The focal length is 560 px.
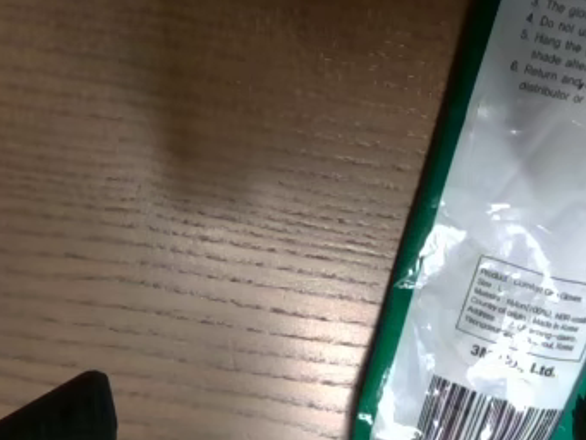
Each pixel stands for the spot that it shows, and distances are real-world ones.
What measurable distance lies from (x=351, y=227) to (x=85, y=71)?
0.073 metres

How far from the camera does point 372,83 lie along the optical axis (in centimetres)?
12.8

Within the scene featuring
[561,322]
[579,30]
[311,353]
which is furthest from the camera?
[311,353]

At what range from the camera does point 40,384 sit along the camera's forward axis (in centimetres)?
16.6

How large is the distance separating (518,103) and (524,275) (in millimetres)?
42

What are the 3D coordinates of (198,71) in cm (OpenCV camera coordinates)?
(-2.1, -3.4, 13.0)

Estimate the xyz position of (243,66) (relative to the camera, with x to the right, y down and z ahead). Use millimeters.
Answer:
(-11, -35, 129)

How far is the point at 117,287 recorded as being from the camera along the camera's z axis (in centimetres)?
15.3

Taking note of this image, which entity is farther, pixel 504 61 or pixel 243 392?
pixel 243 392

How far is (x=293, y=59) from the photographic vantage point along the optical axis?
0.418 feet

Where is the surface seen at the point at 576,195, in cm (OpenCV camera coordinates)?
(6.6, -0.6, 12.4)

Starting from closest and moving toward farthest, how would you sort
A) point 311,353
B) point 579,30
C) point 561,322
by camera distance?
1. point 579,30
2. point 561,322
3. point 311,353

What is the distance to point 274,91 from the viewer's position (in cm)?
13.1

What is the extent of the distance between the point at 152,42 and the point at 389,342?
9.5 cm

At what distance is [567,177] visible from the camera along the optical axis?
0.404 ft

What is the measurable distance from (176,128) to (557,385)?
0.383 feet

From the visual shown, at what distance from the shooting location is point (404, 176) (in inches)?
5.32

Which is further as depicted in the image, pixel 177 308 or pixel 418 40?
pixel 177 308

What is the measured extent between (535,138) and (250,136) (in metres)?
0.066

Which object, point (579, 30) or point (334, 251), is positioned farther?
point (334, 251)

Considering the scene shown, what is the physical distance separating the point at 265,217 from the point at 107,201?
4.0 cm

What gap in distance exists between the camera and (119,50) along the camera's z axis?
0.426ft

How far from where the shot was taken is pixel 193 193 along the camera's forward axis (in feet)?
0.463
